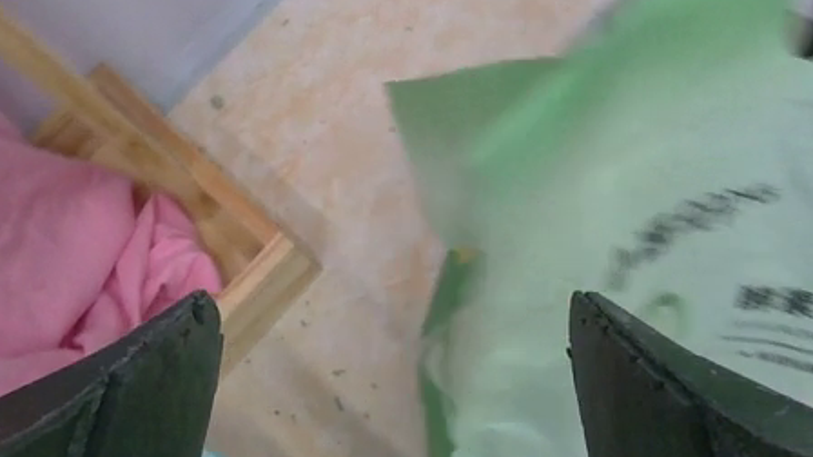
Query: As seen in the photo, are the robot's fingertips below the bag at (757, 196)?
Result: yes
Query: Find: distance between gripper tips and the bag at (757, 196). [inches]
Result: 5.1
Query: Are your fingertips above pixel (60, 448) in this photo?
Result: yes
